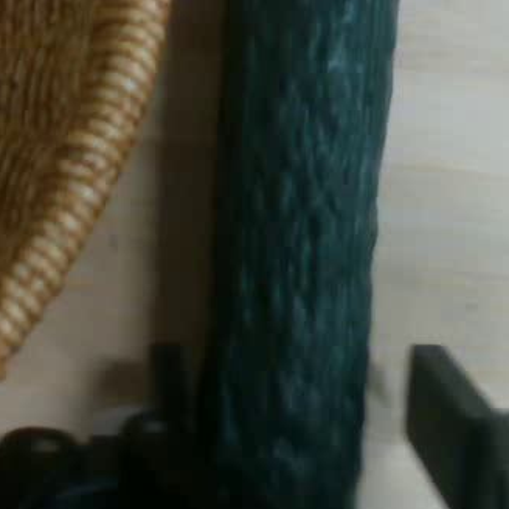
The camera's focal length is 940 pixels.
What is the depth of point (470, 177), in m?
0.224
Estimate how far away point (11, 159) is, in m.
0.210
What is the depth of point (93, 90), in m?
0.151
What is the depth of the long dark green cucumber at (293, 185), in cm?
19.2
